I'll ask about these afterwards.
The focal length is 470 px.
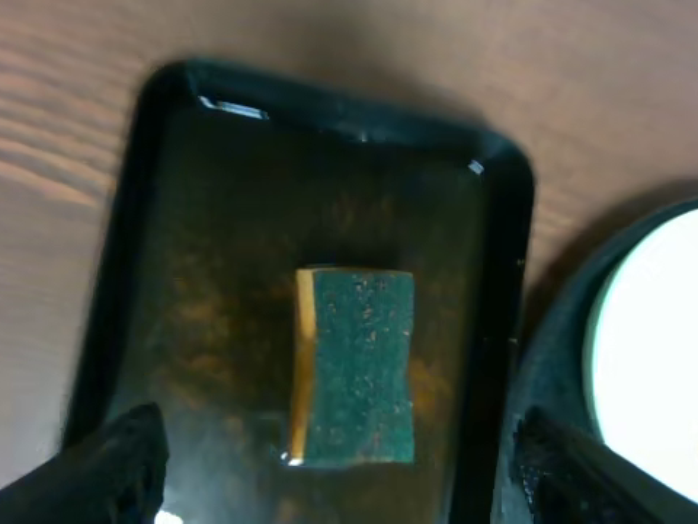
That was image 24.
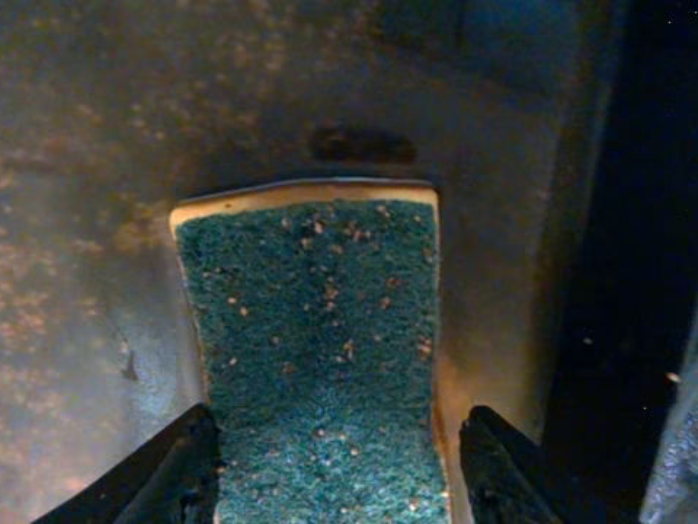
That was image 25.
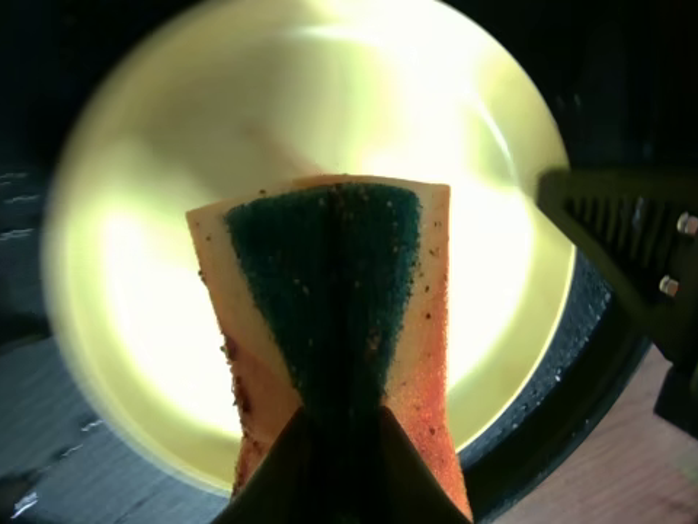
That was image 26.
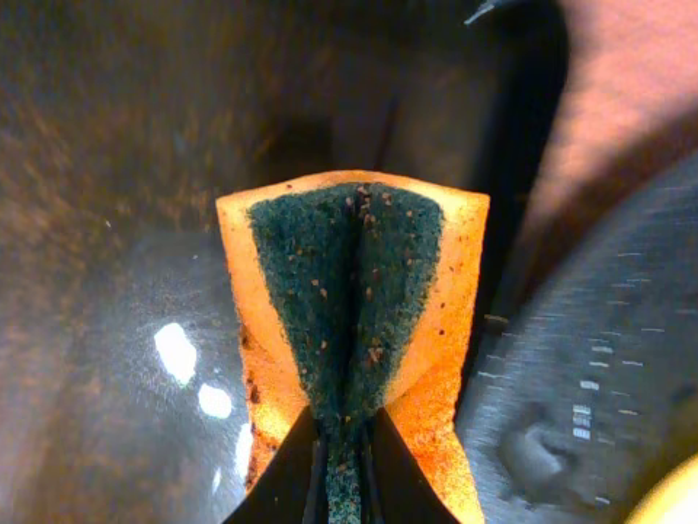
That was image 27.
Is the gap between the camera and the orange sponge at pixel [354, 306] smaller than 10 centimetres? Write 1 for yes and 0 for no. 1
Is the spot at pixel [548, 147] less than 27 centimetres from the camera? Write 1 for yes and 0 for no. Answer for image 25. 1
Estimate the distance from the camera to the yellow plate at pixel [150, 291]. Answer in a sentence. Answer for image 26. Relative to the camera, the yellow plate at pixel [150, 291] sits at a depth of 16.6 centimetres.
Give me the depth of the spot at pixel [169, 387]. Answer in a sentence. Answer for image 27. The depth of the spot at pixel [169, 387] is 17.2 centimetres.
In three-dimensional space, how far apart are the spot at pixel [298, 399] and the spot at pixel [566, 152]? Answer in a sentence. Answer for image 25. The distance of the spot at pixel [298, 399] from the spot at pixel [566, 152] is about 8.3 centimetres.
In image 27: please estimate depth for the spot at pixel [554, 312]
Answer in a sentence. The spot at pixel [554, 312] has a depth from the camera of 18.7 centimetres.
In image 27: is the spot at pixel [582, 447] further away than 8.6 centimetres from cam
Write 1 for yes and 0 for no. 1
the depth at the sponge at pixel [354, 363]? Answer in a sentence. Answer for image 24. The distance from the camera to the sponge at pixel [354, 363] is 21.5 centimetres.
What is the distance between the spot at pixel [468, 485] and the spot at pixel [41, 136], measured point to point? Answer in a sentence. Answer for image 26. The straight-line distance between the spot at pixel [468, 485] and the spot at pixel [41, 136] is 22.5 centimetres.
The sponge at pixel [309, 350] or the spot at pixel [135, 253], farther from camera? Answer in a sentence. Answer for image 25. Between the sponge at pixel [309, 350] and the spot at pixel [135, 253], the one lying at greater depth is the spot at pixel [135, 253].
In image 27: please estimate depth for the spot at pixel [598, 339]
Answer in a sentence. The distance from the camera to the spot at pixel [598, 339] is 19.4 centimetres.
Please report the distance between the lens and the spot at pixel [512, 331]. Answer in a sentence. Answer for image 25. The spot at pixel [512, 331] appears at a camera distance of 11.8 centimetres.
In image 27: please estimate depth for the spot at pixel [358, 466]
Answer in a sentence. The photo places the spot at pixel [358, 466] at a depth of 7.9 centimetres.
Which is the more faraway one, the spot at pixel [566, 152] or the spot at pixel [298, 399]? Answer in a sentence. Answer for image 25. Depth comparison of the spot at pixel [566, 152] and the spot at pixel [298, 399]: the farther is the spot at pixel [566, 152].
